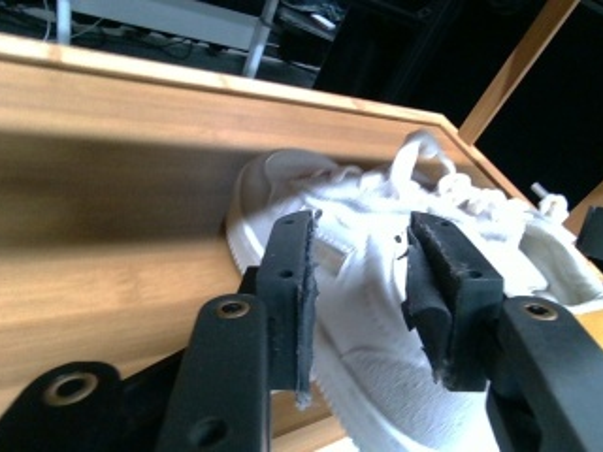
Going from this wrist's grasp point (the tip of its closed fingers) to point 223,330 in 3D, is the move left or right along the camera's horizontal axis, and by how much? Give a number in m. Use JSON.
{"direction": "left", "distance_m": 0.029}

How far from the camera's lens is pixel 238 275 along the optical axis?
7.27 inches

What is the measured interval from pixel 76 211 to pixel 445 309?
158 mm

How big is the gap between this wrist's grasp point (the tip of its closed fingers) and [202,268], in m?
0.091

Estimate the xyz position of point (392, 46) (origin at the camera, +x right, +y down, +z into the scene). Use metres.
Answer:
(0.337, -0.661, 1.479)

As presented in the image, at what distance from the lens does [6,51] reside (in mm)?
231

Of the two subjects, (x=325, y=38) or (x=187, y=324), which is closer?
(x=187, y=324)

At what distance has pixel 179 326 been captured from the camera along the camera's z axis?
0.513 ft

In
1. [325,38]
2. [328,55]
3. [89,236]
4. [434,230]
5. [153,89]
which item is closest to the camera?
[434,230]

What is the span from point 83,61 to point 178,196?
0.118 metres

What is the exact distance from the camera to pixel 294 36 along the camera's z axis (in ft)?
6.641

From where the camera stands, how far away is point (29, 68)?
23.3 cm

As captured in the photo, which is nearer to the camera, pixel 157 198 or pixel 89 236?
pixel 89 236

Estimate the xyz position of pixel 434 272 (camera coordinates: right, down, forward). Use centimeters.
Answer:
(3.0, 1.0, 9.0)

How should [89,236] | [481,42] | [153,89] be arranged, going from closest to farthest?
[89,236] → [153,89] → [481,42]

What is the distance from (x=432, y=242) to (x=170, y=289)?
112mm

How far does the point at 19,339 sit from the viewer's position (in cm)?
13.3

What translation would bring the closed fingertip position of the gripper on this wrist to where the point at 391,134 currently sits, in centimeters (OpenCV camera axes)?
(6.2, -8.8, 24.5)

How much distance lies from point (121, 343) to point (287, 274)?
0.092 meters

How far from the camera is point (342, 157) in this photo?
29.7 cm

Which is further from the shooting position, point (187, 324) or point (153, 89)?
point (153, 89)

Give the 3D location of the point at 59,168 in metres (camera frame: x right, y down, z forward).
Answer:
(-0.108, -0.026, 0.190)

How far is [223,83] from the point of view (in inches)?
11.64

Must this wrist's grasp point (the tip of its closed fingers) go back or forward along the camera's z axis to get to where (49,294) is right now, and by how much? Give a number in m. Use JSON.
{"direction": "forward", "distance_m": 0.035}

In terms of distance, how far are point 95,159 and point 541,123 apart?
1.215m

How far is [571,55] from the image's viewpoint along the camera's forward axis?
102.7 cm

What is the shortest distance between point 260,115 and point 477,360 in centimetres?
24.8
